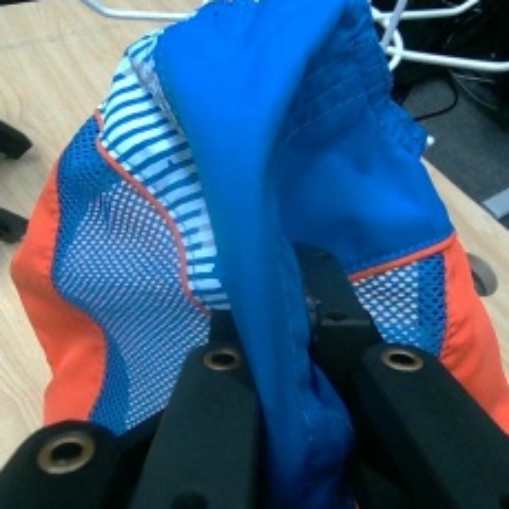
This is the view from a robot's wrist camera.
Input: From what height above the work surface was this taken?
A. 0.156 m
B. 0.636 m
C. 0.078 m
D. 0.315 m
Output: D.
